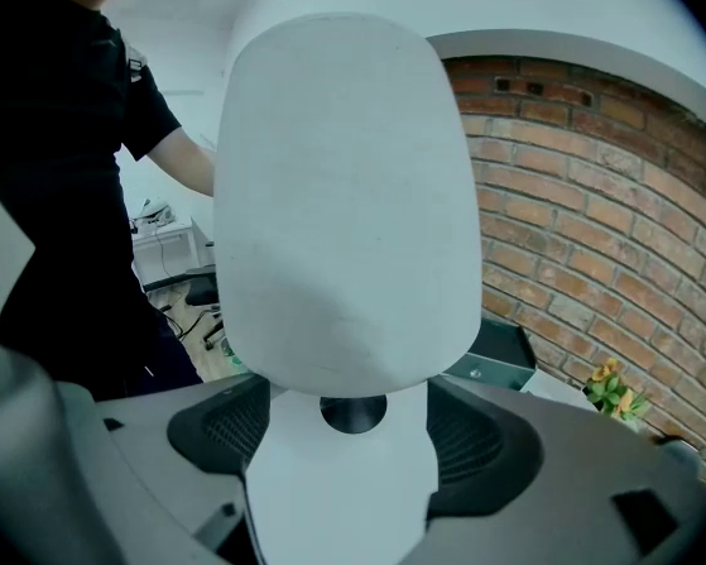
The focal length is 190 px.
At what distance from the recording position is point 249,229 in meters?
0.055

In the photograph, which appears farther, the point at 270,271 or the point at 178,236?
the point at 178,236

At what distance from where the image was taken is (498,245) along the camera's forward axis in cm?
39.7

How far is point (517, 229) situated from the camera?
1.167ft

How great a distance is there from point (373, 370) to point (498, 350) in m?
0.399

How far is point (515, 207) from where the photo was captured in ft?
1.129

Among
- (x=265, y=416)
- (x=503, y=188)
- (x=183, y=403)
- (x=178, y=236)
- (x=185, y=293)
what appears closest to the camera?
(x=183, y=403)

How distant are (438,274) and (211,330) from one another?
63.35 inches

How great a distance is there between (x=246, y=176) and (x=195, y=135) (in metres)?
2.600

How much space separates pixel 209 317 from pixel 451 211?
1973 millimetres

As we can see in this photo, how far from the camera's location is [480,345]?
1.099 feet

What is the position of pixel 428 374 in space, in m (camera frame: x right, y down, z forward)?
(0.030, 0.037, 0.070)

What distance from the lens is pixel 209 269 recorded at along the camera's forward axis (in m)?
0.899

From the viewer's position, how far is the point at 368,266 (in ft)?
0.181

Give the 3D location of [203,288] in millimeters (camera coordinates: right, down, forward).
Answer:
(-941, 42, 1030)

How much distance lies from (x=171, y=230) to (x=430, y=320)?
206.1 cm

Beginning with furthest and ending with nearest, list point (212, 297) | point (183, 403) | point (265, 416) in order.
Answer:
point (212, 297) > point (265, 416) > point (183, 403)

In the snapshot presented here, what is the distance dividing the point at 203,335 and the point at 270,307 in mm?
1583

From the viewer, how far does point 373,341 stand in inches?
2.38

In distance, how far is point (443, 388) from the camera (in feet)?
0.216

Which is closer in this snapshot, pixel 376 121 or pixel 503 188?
pixel 376 121

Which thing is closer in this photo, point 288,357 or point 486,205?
point 288,357

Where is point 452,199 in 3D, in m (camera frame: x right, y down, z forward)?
(0.033, -0.028, 0.057)
